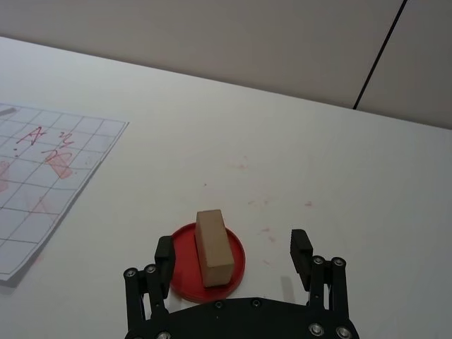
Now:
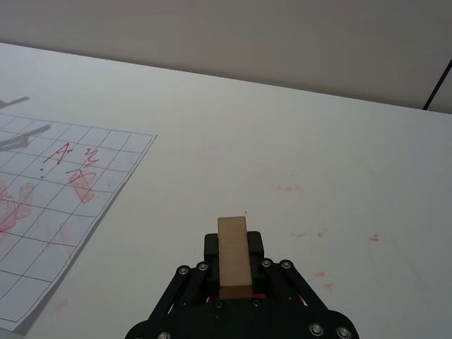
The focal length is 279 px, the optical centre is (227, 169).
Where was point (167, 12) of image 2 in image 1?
[135, 11]
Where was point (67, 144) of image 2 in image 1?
[39, 127]
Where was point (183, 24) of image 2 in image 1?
[151, 23]
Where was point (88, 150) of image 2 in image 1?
[62, 133]
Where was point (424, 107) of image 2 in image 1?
[354, 107]
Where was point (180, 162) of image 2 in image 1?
[149, 146]
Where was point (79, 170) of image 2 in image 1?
[54, 150]
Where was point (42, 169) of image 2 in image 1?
[15, 149]
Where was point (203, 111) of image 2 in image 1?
[169, 102]
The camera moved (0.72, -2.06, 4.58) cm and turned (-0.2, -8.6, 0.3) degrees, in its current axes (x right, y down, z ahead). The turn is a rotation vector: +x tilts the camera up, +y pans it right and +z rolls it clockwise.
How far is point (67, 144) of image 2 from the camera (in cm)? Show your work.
In image 1: (39, 127)
Lens distortion: small
Corrected for the turn = (39, 127) rotated by (0.2, 8.6, -0.3) degrees = (94, 130)
Disparity in x = 94 - 67 = 27 px
Pixels from centre = 94 - 227 = -133 px
Depth = (focal length * move right - pixels from centre * move ahead) / disparity = (279 * 0.72 - (-133) * 4.58) / 27 = (200.88 - (-609.14)) / 27 = 810.02 / 27 = 30.0 cm
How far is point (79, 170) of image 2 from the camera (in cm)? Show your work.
In image 1: (54, 150)
Lens distortion: small
Corrected for the turn = (54, 150) rotated by (0.2, 8.6, -0.3) degrees = (107, 151)
Disparity in x = 107 - 79 = 28 px
Pixels from centre = 107 - 227 = -120 px
Depth = (focal length * move right - pixels from centre * move ahead) / disparity = (279 * 0.72 - (-120) * 4.58) / 28 = (200.88 - (-549.6)) / 28 = 750.48 / 28 = 26.8 cm
